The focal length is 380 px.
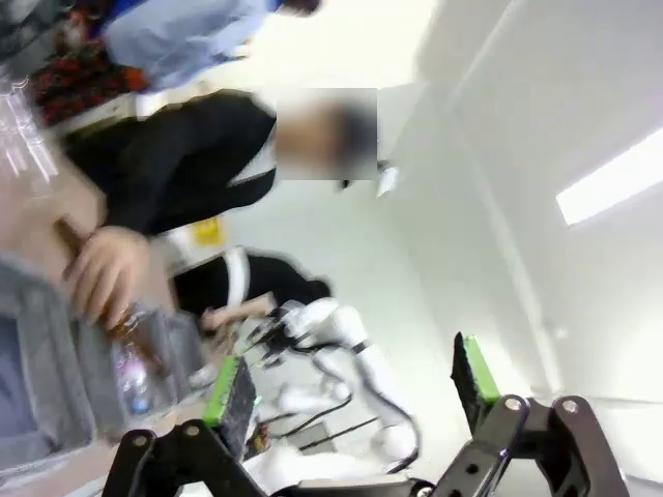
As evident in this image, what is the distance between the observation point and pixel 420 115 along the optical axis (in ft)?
8.988

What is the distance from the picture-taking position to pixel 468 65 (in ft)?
6.493

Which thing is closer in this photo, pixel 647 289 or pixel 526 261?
pixel 647 289

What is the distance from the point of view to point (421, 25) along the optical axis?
2.116 metres

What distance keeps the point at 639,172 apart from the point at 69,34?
2867 mm

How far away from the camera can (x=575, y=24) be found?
46.08 inches

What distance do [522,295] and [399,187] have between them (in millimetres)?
1739

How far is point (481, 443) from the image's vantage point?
7.6cm

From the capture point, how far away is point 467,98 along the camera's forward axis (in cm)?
211.7

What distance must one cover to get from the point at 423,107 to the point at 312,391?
84.74 inches

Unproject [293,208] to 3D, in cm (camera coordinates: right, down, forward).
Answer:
(-42.0, -50.6, 410.1)

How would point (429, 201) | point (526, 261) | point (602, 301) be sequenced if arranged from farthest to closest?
point (429, 201), point (526, 261), point (602, 301)

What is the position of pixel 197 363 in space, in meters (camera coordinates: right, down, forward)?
(-0.418, 0.340, 1.086)

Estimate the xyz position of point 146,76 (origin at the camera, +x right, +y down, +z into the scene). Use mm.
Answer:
(-732, -705, 1243)

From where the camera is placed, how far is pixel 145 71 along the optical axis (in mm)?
1216

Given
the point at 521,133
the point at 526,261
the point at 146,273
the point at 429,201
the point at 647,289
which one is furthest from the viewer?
the point at 429,201

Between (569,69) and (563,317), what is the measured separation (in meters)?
1.338

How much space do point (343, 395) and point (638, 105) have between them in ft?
6.859

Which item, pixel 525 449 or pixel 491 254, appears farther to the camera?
pixel 491 254

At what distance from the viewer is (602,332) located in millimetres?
1571

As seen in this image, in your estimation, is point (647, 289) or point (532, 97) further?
point (532, 97)

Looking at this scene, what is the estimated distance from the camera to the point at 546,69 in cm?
145.0

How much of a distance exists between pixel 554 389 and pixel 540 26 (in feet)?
6.863
